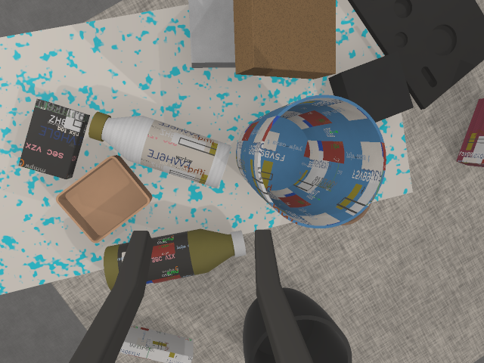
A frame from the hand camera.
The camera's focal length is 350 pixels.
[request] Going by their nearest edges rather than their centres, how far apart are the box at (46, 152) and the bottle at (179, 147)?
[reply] 14 mm
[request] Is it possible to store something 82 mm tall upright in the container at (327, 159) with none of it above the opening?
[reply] yes
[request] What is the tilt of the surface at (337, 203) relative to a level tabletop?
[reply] 90°
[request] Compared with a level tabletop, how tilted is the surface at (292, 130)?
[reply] 0°
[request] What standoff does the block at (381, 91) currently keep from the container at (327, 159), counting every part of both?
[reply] 48 mm
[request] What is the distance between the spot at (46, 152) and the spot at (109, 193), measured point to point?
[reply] 80 mm
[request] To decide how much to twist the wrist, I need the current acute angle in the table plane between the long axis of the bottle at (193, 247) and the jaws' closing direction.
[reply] 9°
